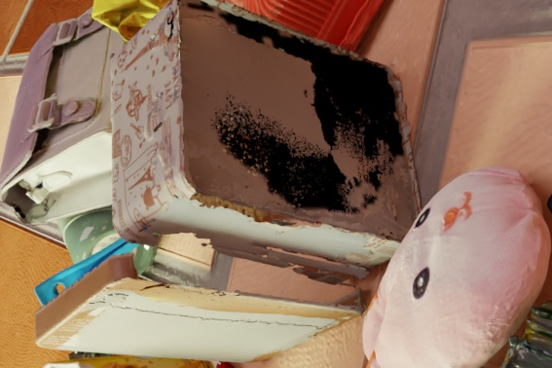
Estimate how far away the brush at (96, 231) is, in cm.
69.8
